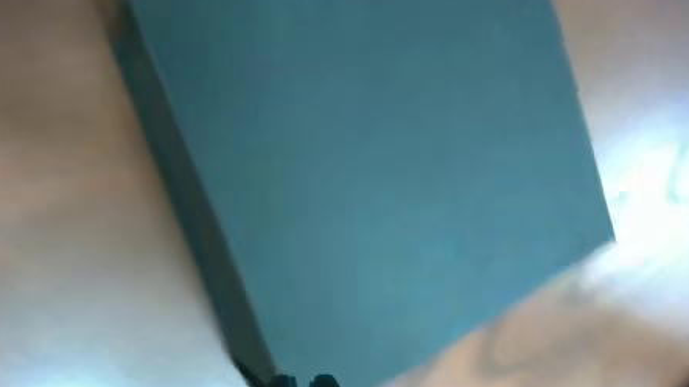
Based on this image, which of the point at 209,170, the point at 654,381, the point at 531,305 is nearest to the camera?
the point at 209,170

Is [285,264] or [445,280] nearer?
[285,264]

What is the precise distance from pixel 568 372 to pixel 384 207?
0.272 meters

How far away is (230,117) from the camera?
186 millimetres

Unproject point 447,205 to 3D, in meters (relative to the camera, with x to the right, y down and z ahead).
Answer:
(0.045, 0.006, 0.231)

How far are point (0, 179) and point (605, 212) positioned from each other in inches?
12.07

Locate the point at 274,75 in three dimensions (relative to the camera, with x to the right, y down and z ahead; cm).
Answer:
(-2.7, -4.5, 19.5)

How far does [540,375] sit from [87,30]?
375mm

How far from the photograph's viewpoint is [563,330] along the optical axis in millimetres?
394

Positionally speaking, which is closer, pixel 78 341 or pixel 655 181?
pixel 78 341

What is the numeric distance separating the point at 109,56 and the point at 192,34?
0.296 feet

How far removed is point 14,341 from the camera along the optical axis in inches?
8.68

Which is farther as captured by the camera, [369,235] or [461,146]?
[461,146]

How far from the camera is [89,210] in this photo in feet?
0.782

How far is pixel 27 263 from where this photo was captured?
0.224 metres

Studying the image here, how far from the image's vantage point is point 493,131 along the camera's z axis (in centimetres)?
24.6

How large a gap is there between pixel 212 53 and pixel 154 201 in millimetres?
102

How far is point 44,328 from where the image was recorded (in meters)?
0.227

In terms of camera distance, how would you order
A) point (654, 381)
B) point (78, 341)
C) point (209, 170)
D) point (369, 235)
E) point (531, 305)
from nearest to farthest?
point (209, 170) → point (369, 235) → point (78, 341) → point (531, 305) → point (654, 381)

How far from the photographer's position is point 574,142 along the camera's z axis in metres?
0.273

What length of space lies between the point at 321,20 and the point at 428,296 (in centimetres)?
12.5

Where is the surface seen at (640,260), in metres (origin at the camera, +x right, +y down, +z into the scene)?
(0.244, 0.056, 0.437)

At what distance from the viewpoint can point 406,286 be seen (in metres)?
0.220
